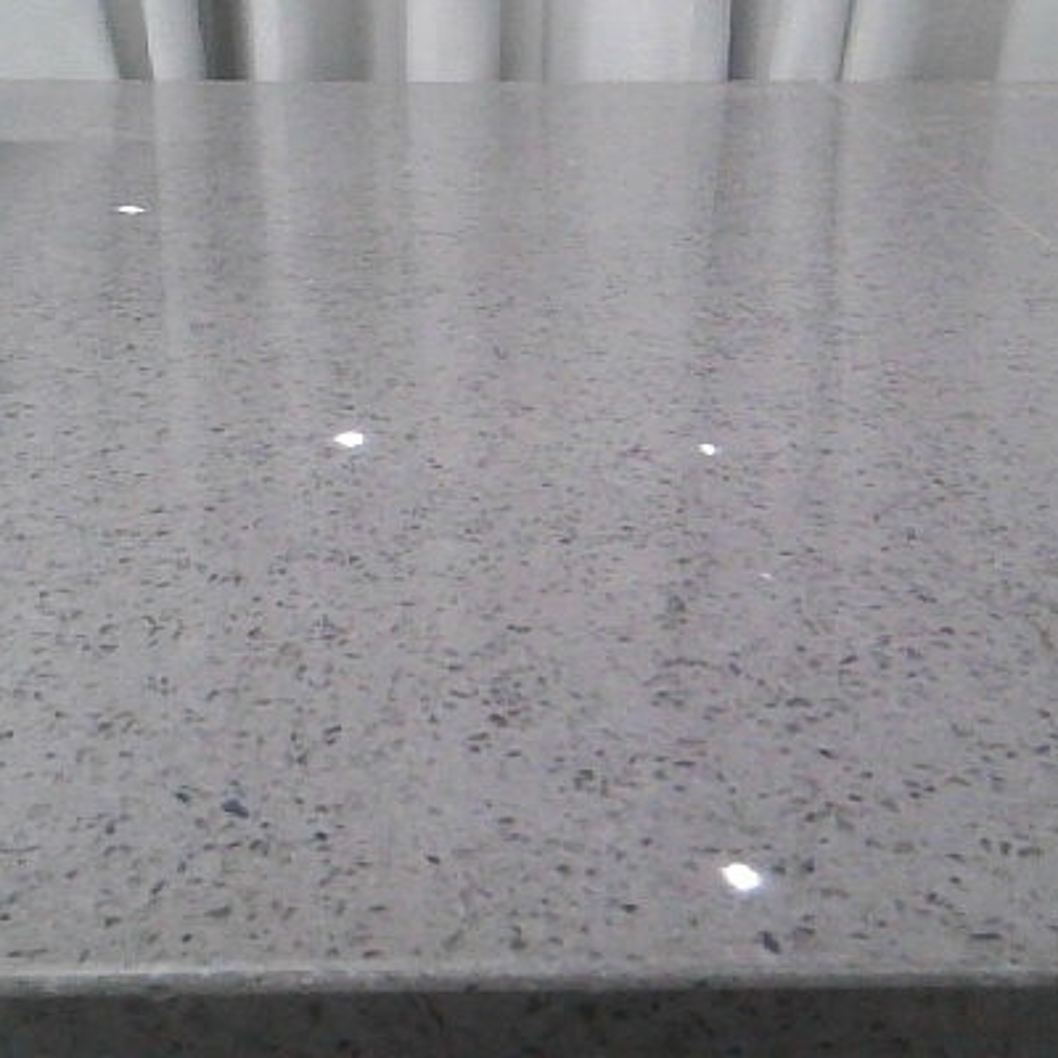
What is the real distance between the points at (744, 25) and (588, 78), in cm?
9.9
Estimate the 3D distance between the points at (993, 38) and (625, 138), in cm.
24.1
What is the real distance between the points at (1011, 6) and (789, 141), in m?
0.174
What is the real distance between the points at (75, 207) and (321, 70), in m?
0.168
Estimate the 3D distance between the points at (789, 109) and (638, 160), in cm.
9.1
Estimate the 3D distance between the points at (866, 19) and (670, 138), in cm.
12.8
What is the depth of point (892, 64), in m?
0.753
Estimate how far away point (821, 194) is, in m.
0.775
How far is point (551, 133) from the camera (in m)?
0.822
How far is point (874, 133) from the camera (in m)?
0.764
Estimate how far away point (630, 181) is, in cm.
77.9
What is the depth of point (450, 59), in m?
0.746
